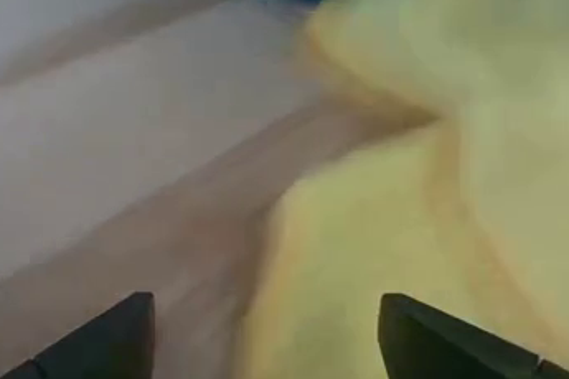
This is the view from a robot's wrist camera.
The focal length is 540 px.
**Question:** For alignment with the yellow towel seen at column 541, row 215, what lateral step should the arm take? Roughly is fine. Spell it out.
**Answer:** eight centimetres right

